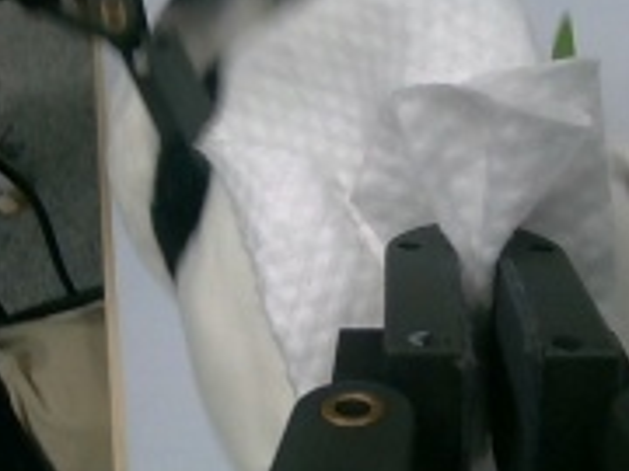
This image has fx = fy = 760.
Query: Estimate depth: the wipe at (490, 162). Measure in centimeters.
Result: 9.5 centimeters
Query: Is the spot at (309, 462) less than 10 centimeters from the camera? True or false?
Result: True
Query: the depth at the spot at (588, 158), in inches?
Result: 4.2 inches
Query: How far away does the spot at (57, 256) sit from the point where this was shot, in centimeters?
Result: 123.5 centimeters
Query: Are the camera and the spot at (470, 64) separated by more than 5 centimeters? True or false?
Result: True
